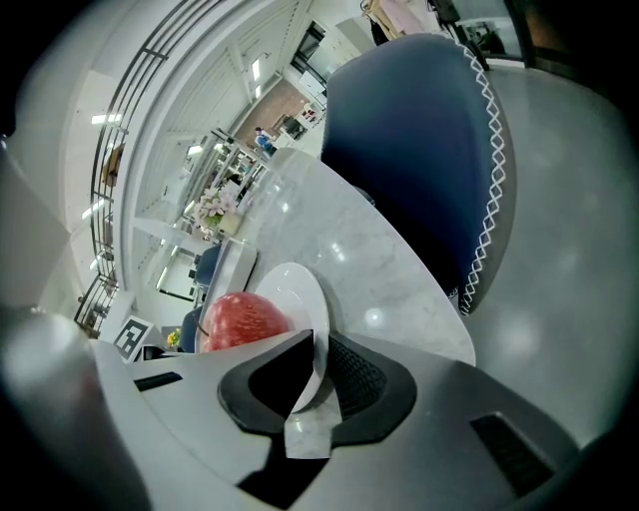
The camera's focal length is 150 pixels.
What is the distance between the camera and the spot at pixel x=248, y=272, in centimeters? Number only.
26.1

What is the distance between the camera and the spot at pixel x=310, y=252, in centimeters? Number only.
16.9

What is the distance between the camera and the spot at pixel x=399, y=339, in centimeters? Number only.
7.8

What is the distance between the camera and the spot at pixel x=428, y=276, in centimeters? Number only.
7.9

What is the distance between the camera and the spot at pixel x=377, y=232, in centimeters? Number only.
11.5

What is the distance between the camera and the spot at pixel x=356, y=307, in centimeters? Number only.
10.6

